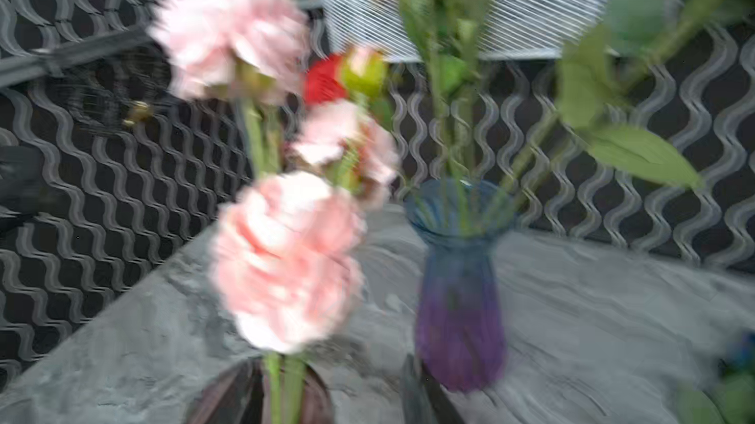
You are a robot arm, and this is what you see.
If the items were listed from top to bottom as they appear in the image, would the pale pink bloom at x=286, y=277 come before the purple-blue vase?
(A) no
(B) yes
B
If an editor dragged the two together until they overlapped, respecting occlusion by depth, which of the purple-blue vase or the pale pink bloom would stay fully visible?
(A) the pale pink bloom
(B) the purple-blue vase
A
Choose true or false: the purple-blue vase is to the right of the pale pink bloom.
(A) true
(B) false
A
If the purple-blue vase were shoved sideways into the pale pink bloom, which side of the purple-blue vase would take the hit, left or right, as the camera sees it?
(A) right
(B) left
B
